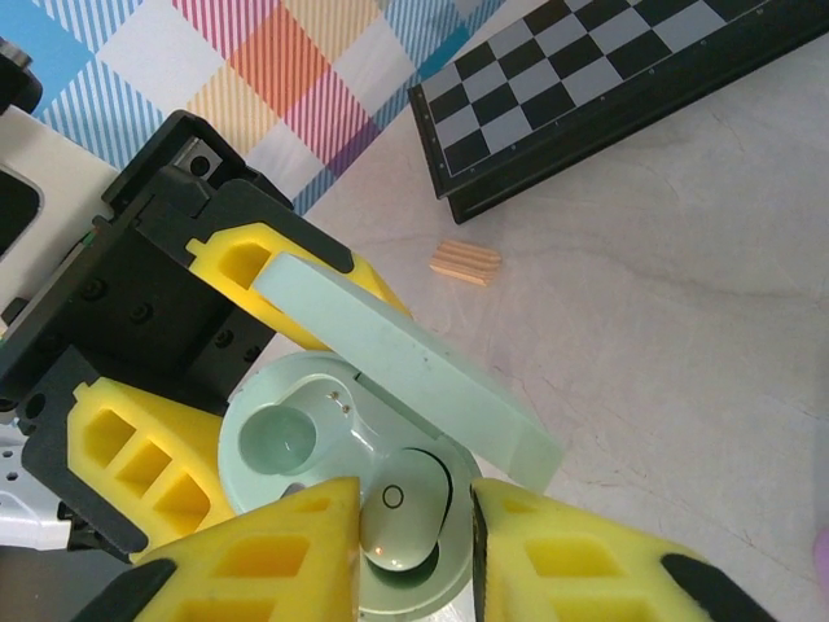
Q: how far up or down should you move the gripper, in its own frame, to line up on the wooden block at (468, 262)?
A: 8.5 cm down
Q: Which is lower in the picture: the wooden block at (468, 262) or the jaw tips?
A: the jaw tips
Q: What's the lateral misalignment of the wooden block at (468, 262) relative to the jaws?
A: 4.9 cm right
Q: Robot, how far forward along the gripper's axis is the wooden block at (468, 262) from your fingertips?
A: 35.2 cm
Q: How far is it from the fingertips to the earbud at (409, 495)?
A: 0.3 cm
